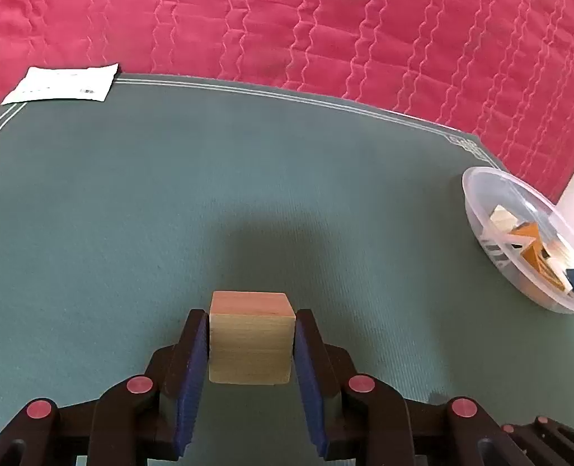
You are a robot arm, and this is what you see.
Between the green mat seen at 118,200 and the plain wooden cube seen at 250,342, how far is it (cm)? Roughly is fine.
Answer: It's about 18 centimeters.
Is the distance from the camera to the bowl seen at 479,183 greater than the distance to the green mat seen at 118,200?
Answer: Yes.
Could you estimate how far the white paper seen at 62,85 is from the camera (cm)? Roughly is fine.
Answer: About 35 centimeters from the camera.
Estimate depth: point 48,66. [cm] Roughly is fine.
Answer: 37 centimeters from the camera.
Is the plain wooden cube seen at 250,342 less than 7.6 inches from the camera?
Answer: Yes.
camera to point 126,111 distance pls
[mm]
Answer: 340 millimeters from the camera.
